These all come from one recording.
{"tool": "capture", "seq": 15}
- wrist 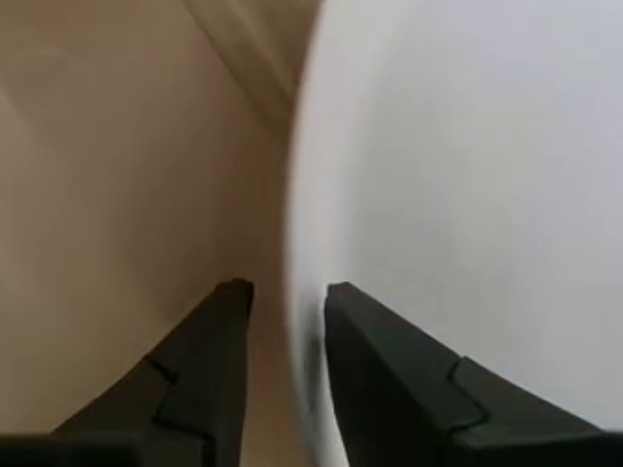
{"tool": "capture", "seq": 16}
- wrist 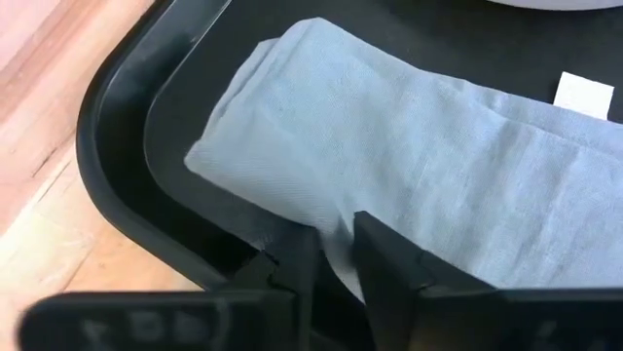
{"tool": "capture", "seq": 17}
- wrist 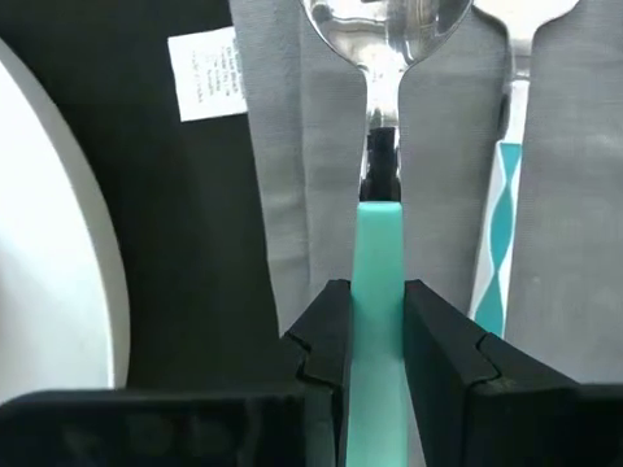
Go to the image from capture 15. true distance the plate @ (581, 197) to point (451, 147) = 0.03 metres.
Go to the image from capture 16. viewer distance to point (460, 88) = 0.15 metres.
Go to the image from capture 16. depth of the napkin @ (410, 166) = 0.14 metres.
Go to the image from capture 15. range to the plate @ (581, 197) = 0.13 metres.
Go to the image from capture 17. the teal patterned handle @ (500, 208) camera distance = 0.11 metres.
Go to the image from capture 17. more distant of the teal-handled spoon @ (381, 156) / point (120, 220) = Point (120, 220).
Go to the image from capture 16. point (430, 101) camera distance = 0.15 metres.
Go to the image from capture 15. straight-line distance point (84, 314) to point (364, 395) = 0.05 metres.
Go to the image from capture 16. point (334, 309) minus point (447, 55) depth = -0.04 metres.
